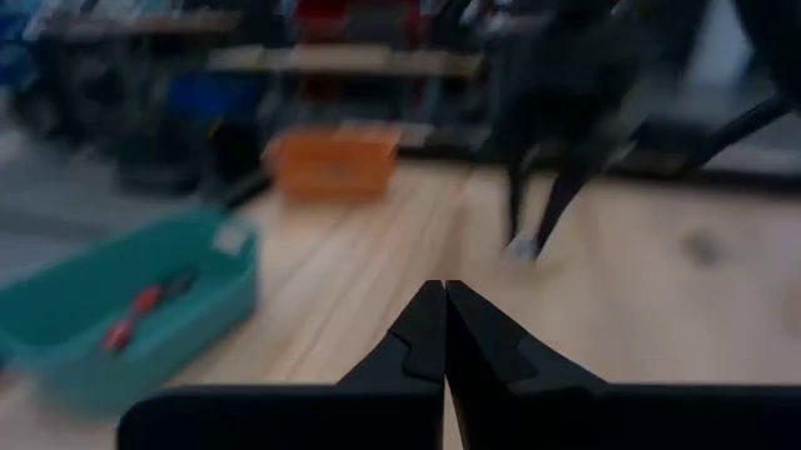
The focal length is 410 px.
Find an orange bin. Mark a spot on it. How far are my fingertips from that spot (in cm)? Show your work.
Where the fingertips would meet: at (440, 299), depth ≈ 11.0 cm
Orange bin: at (357, 148), depth ≈ 54.3 cm
Ahead = object depth - fingertip depth = 54.3 - 11.0 = 43.3 cm
Right of the fingertips ≈ -7.2 cm
Down from the fingertips ≈ -12.7 cm
Straight-line distance = sqrt(ahead^2 + right^2 + down^2) = sqrt(43.3^2 + (-7.2)^2 + (-12.7)^2) = 45.7 cm
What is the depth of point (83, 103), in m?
3.031
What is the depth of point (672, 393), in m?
0.034
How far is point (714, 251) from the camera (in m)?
0.384
